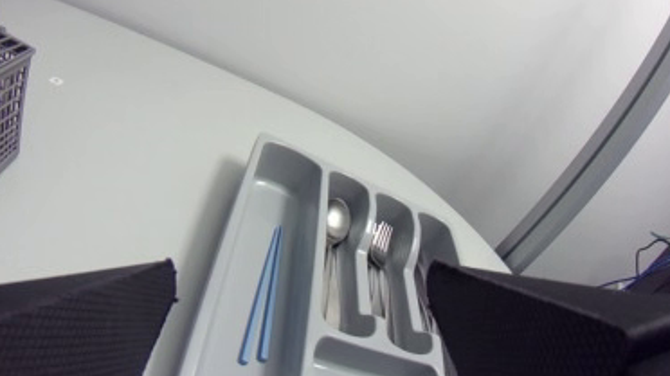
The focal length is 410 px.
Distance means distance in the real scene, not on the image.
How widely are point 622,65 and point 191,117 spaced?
898mm

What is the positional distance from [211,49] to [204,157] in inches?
12.49

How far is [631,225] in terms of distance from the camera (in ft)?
3.246

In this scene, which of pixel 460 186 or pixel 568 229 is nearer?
pixel 460 186

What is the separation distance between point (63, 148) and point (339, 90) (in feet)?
1.703

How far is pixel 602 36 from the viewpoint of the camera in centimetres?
70.0

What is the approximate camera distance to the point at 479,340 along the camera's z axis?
0.246 feet

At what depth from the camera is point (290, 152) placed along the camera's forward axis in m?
0.482

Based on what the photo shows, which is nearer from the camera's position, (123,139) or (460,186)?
(123,139)

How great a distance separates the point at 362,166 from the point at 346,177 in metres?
0.188

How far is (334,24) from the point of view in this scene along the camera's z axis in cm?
68.6

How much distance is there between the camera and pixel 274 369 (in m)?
0.307

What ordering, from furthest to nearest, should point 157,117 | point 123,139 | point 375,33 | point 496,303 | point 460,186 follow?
1. point 460,186
2. point 375,33
3. point 157,117
4. point 123,139
5. point 496,303

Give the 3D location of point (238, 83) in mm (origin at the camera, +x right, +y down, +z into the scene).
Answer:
(-167, -182, 685)

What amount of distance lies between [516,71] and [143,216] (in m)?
0.722

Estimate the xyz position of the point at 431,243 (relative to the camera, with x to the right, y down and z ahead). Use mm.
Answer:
(132, 77, 549)

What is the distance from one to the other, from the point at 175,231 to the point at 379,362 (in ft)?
0.732

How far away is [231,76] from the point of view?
0.698 meters

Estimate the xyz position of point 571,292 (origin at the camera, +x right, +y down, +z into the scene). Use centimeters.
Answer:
(4.2, 1.9, 6.2)

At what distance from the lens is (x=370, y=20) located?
0.685 metres

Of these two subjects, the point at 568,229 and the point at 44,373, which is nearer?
the point at 44,373

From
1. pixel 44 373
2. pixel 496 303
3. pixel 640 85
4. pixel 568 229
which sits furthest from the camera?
pixel 568 229

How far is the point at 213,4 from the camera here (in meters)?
0.651
